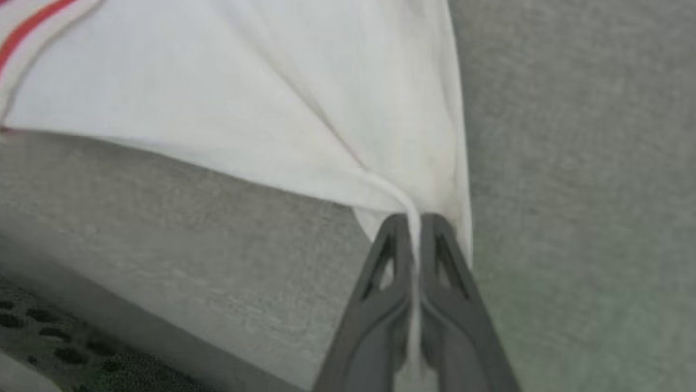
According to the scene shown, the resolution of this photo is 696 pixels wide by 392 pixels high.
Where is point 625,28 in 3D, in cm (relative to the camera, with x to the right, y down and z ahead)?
(7.1, -4.3, 11.4)

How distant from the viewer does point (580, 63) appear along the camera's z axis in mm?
115

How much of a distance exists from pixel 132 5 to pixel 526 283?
132mm

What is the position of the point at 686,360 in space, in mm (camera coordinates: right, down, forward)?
(85, 42, 110)

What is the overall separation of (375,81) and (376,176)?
2.4cm

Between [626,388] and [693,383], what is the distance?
1.7 cm

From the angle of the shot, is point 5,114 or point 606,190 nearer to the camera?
point 606,190

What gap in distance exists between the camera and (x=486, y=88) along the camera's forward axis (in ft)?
0.39

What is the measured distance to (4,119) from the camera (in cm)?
15.3

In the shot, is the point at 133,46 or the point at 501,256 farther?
the point at 133,46

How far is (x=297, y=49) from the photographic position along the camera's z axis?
0.13 meters

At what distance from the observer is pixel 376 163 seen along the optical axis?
0.12 m

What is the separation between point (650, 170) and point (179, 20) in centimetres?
13.1

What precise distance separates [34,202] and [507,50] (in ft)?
0.53

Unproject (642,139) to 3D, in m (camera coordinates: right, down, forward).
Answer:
(0.074, -0.015, 0.112)

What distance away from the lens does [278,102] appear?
129 mm

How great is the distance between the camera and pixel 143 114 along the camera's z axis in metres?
0.14

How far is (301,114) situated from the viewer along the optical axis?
12.7 centimetres

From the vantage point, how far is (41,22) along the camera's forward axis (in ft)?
0.48

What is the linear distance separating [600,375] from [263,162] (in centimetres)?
10.5
